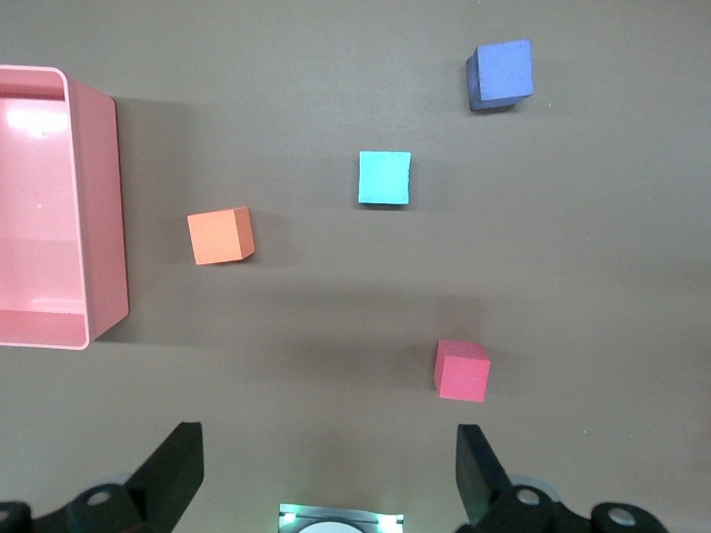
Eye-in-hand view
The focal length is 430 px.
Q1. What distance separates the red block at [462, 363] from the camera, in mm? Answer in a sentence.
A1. The red block at [462, 363] is at a depth of 551 mm.

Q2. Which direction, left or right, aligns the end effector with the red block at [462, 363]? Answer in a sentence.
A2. Compared with the jaws, the red block at [462, 363] is off to the right.

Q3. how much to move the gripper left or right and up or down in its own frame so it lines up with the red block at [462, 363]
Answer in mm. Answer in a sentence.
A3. To line the gripper up with the red block at [462, 363] in its own frame, it should move 143 mm to the right and 90 mm down.

